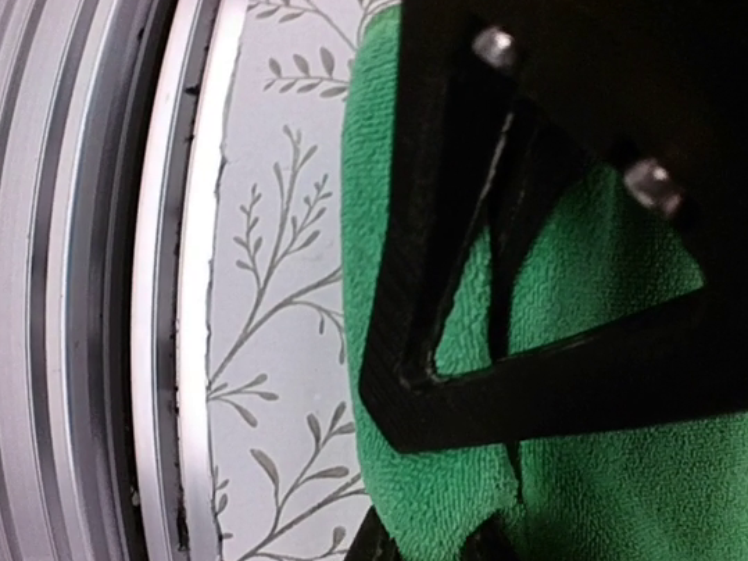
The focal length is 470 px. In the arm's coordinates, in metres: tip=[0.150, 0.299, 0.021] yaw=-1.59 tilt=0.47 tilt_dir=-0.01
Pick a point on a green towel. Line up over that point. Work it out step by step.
Green towel: at (732, 514)
Spot straight below the gripper: (430, 494)
Gap right in the picture ≈ 0.073 m
Gap up in the picture ≈ -0.008 m
Picture right, in the arm's axes = (cos(yaw), sin(yaw)) = (cos(-1.59), sin(-1.59)) = (-0.019, -1.000)
Picture up, in the arm's axes = (-sin(yaw), cos(yaw)) = (1.000, -0.019)
Move = gap right × picture right + gap up × picture up = 0.073 × (-0.019, -1.000) + (-0.008) × (1.000, -0.019) = (-0.009, -0.073) m
New position = tip + move = (0.150, 0.299) + (-0.009, -0.073) = (0.141, 0.226) m
Distance to move = √((-0.009)² + (-0.073)²) = 0.074 m
Lined up before moving (within 0.02 m)? 0.074 ≥ 0.02, so no
